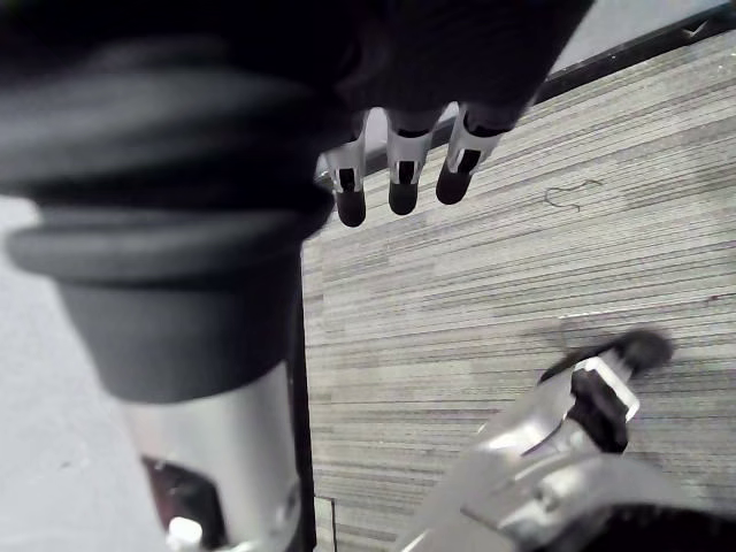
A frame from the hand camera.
Query: Which of the spot at (604, 524) or the spot at (154, 462) is the shorter distance from the camera?
Result: Of the two, the spot at (604, 524) and the spot at (154, 462), the one nearest the camera is the spot at (154, 462).
Query: What depth would a depth sensor at the camera report for the spot at (506, 41)? A rough figure will do.
Result: The spot at (506, 41) is at a depth of 65 millimeters.
Query: which one is more distant the spot at (666, 305) or the spot at (584, 115)
Result: Looking at the spot at (666, 305) and the spot at (584, 115), the one further back is the spot at (584, 115).
